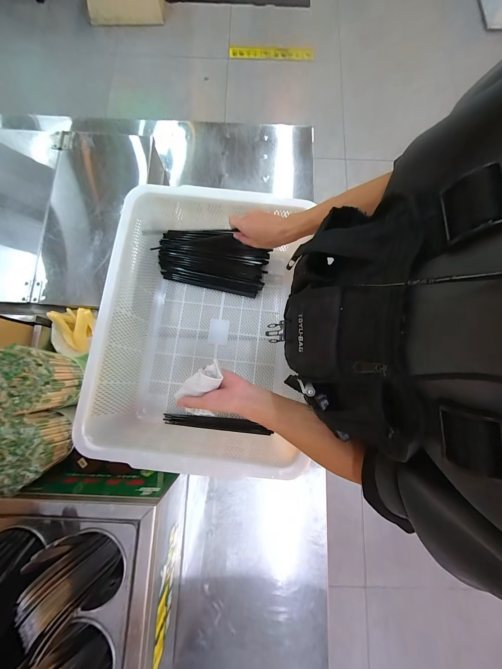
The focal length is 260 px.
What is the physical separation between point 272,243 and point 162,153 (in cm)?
55.4

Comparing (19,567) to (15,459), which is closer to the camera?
(19,567)

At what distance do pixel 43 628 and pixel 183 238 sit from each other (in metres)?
0.68

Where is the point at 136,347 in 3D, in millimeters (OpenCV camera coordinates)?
(-258, 29, 578)

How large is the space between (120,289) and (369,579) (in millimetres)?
1606

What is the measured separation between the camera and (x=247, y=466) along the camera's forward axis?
0.44 meters

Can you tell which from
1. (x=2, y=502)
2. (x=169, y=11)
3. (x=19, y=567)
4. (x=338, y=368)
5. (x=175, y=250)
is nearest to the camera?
(x=338, y=368)

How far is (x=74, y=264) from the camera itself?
0.57 meters

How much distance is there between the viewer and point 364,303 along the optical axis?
25.5 centimetres

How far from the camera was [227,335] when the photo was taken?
63.9cm

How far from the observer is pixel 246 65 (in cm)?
172.9

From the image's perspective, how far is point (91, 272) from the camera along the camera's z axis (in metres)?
0.57

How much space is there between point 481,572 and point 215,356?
520 millimetres

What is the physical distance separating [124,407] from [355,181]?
70.49 inches

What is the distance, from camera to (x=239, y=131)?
732 mm

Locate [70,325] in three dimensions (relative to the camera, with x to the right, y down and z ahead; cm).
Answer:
(-41.0, -2.0, 58.1)

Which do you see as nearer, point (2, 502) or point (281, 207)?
point (2, 502)

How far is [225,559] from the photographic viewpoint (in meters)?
0.55

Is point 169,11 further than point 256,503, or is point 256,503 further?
point 169,11

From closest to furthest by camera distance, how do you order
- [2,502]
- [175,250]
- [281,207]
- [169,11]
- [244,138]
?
[2,502] < [281,207] < [175,250] < [244,138] < [169,11]

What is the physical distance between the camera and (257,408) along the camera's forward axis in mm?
431

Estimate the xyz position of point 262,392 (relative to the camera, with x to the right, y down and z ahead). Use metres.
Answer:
(0.020, 0.101, 0.447)

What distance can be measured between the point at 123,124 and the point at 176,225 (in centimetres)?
45.4
